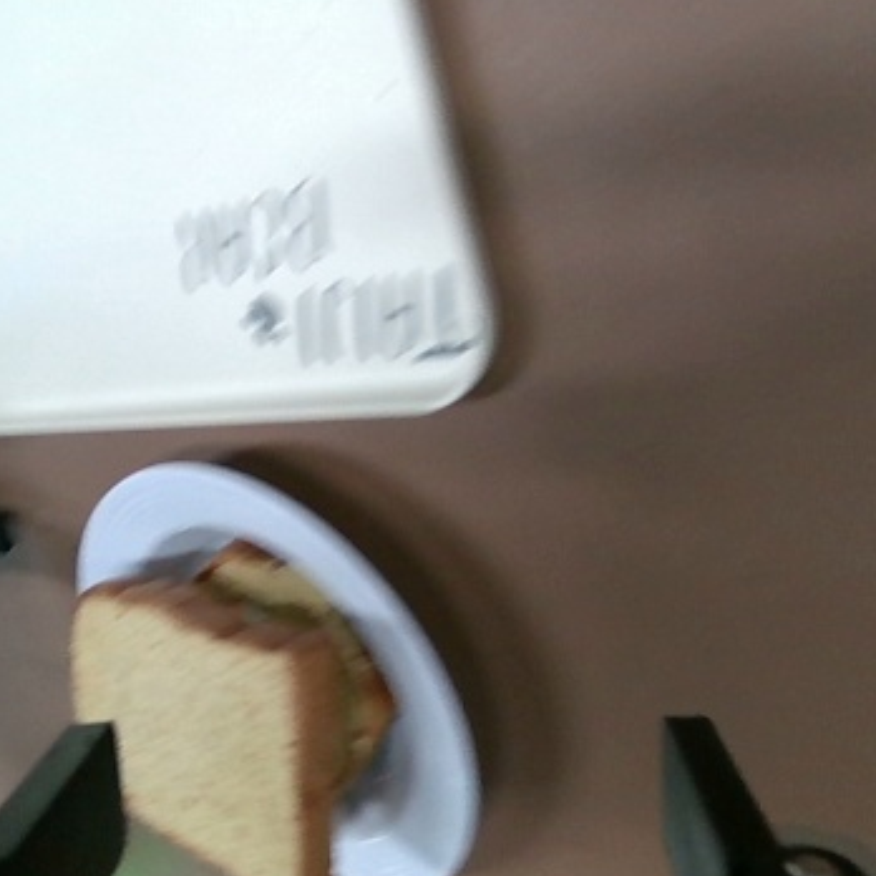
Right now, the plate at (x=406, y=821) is 26.9 cm from the gripper tips.
